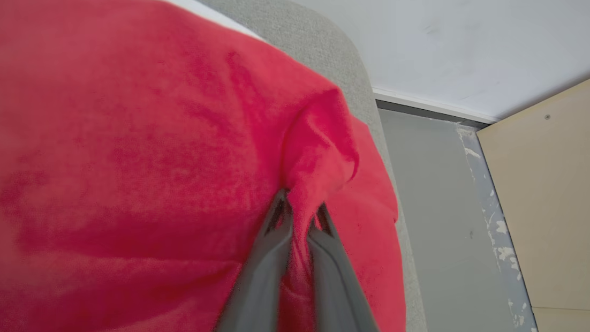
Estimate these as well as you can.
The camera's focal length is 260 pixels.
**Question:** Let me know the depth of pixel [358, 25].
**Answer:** Around 47.1 cm.

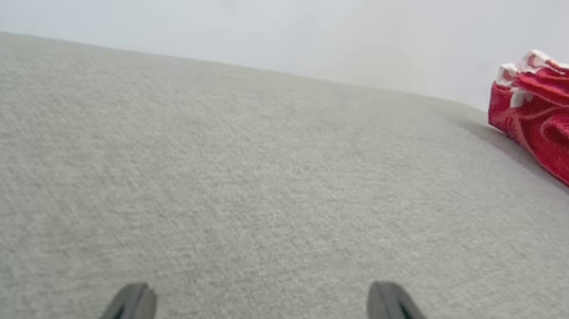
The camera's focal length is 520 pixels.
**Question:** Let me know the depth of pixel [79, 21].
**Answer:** Around 47.7 cm.

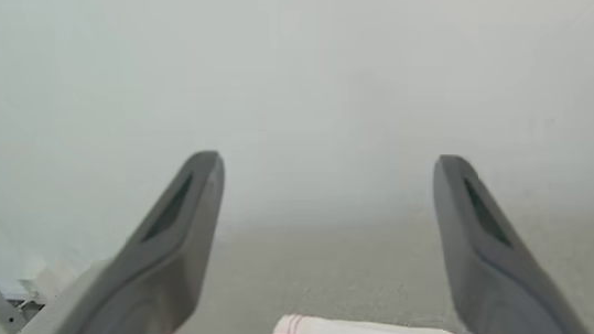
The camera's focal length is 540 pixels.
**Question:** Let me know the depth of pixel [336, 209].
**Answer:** Around 78.2 cm.

